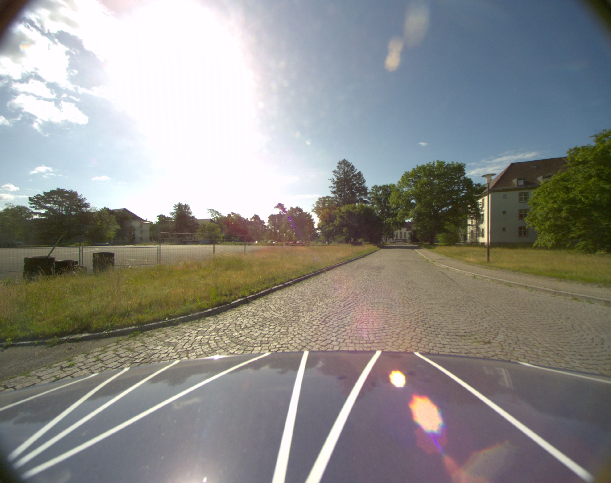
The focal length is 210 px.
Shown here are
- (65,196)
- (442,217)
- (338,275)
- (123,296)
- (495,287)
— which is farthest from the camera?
(65,196)

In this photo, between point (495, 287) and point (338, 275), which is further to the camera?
point (338, 275)

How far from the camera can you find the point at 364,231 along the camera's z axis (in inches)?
2241

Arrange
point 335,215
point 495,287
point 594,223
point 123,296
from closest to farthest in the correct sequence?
point 123,296 → point 495,287 → point 594,223 → point 335,215

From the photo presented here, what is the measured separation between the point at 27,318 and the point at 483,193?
5584cm

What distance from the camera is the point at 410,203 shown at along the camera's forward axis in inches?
1889

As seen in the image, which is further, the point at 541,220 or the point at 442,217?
the point at 442,217

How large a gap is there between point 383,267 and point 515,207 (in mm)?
49411

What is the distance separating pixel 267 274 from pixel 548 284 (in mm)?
10723

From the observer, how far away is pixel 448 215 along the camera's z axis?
43263mm

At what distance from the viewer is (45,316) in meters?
4.34

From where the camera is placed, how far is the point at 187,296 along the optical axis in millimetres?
5659

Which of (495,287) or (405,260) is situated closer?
(495,287)

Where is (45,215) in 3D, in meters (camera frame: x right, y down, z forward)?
(-80.35, -8.56, 65.90)

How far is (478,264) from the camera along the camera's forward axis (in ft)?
43.0

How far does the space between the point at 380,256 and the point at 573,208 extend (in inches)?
590

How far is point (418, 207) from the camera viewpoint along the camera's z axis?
40346 mm

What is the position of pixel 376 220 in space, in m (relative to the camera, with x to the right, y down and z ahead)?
(17.22, -5.71, 53.31)

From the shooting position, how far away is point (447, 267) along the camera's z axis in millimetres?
13277

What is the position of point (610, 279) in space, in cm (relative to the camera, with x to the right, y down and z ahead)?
(984, 116, 695)

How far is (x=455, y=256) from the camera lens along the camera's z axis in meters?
18.8

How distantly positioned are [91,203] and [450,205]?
109m

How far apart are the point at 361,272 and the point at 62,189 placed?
107 meters
